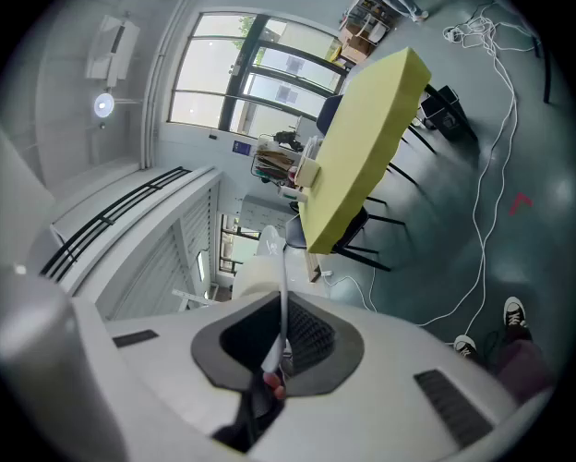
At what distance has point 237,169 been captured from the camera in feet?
11.448

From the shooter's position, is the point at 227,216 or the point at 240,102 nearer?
the point at 240,102

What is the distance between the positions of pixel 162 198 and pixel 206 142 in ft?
7.249

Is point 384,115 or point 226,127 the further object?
point 226,127

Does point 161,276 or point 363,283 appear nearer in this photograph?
point 363,283

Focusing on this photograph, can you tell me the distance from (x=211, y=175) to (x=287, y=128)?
90.23 inches

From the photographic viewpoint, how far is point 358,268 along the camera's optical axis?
4.323 feet

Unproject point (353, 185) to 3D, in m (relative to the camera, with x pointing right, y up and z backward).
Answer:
(0.277, 0.193, -0.547)

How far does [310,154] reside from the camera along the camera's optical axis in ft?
7.621

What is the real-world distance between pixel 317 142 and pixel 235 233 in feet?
13.542

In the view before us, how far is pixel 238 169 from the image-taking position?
3491 mm

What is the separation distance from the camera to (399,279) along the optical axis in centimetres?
85.9

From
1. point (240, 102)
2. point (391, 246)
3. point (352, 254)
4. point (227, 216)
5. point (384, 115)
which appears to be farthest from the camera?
point (227, 216)

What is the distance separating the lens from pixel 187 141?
2.908 meters

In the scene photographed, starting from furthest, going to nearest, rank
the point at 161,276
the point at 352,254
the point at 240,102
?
the point at 240,102
the point at 161,276
the point at 352,254

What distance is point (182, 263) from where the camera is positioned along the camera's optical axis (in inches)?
111.36

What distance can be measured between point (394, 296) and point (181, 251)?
3561 millimetres

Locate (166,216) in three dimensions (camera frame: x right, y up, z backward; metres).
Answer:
(-1.762, 0.197, -1.639)

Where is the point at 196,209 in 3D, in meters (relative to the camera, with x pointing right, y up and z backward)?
(-2.341, 0.543, -3.154)

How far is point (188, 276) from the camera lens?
3.132m

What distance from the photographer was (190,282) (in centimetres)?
330.6

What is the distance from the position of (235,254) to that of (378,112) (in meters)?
6.000

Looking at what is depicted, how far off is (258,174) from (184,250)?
8.139 feet
